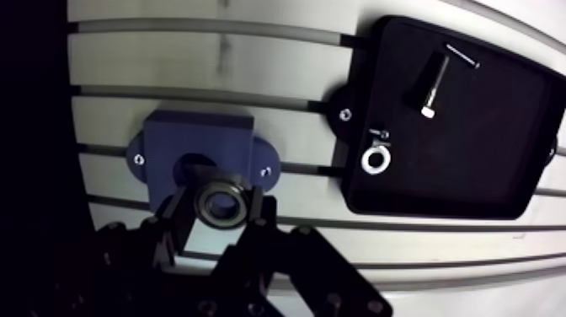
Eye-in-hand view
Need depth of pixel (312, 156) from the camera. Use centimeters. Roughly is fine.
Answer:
The camera sees pixel (312, 156) at a depth of 24 cm.
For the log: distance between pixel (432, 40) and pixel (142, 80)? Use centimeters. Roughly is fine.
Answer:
As the crow flies, pixel (432, 40) to pixel (142, 80) is 21 cm.
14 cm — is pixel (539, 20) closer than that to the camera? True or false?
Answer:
False
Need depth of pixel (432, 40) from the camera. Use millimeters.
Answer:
The distance from the camera to pixel (432, 40) is 198 mm.
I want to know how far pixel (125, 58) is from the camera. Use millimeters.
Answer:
The estimated depth of pixel (125, 58) from the camera is 203 mm.
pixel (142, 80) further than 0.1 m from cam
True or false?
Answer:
True
